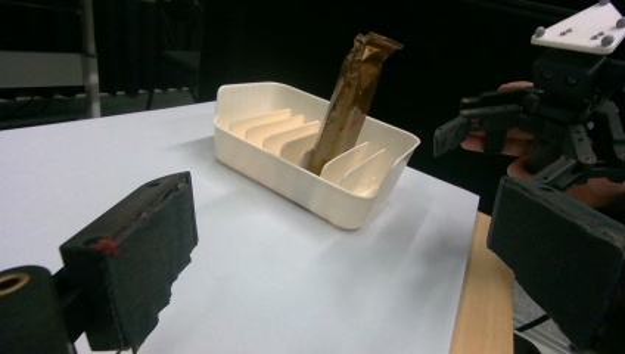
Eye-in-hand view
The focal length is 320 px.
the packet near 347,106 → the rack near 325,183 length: 81 millimetres
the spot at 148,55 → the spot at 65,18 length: 647 millimetres
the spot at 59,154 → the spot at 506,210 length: 419 millimetres
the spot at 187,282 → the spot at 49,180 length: 187 millimetres
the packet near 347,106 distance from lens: 324 millimetres
